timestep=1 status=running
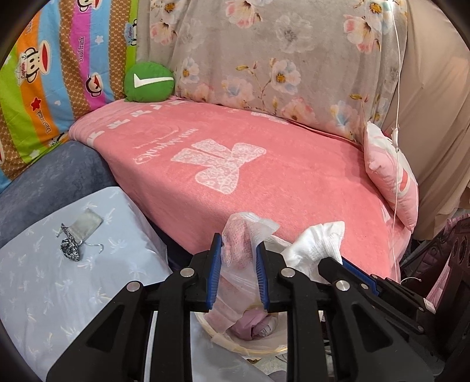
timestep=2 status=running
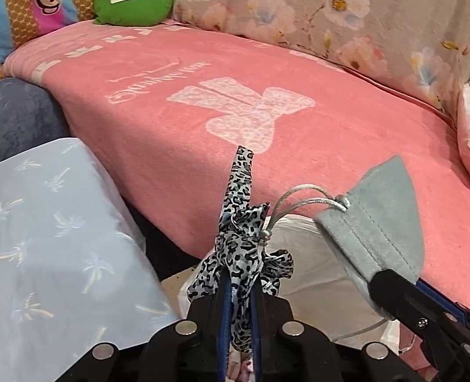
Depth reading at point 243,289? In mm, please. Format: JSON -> {"answer_mm": 107}
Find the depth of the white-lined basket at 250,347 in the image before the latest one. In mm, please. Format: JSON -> {"answer_mm": 288}
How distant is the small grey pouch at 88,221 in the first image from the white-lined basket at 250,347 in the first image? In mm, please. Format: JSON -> {"answer_mm": 477}
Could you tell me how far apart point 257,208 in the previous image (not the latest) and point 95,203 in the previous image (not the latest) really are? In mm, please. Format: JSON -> {"answer_mm": 423}
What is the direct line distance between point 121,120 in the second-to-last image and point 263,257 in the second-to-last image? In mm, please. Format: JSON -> {"answer_mm": 893}
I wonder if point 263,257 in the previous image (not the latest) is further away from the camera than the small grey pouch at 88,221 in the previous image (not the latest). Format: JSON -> {"answer": false}
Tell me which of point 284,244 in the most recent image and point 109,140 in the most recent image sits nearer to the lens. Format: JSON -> {"answer": "point 284,244 in the most recent image"}
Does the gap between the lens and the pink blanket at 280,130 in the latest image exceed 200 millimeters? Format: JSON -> {"answer": true}
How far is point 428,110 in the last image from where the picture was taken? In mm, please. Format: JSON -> {"answer_mm": 690}
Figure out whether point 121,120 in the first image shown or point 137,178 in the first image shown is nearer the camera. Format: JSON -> {"answer": "point 137,178 in the first image shown"}
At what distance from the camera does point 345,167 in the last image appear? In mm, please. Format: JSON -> {"answer_mm": 403}
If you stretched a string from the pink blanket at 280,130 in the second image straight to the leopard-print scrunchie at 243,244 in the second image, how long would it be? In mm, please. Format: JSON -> {"answer_mm": 351}
